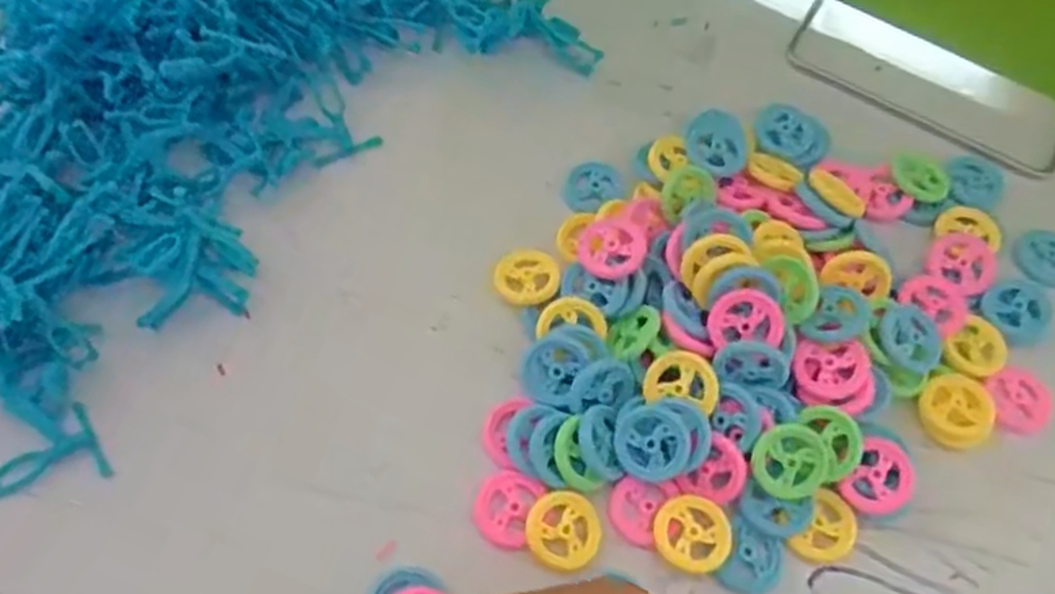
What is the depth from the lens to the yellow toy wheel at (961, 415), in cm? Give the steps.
Edges: (917, 411), (995, 411)
Actual size across the line of sight ≈ 3.3 cm
Apparent size = 995 − 917 = 78 px
Focal length ≈ 830 px
Distance = focal length × actual size / apparent size = 830 × 3.3 / 78 = 35.1 cm
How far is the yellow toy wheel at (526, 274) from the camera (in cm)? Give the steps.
Edges: (492, 278), (560, 278)
Actual size across the line of sight ≈ 3.1 cm
Apparent size = 560 − 492 = 68 px
Distance = focal length × actual size / apparent size = 830 × 3.1 / 68 = 37.8 cm
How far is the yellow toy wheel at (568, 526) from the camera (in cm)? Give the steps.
Edges: (563, 490), (563, 572)
Actual size across the line of sight ≈ 3.2 cm
Apparent size = 572 − 490 = 82 px
Distance = focal length × actual size / apparent size = 830 × 3.2 / 82 = 32.4 cm
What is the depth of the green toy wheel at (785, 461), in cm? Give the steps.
Edges: (749, 461), (829, 461)
Actual size across the line of sight ≈ 3.1 cm
Apparent size = 829 − 749 = 80 px
Distance = focal length × actual size / apparent size = 830 × 3.1 / 80 = 32.2 cm
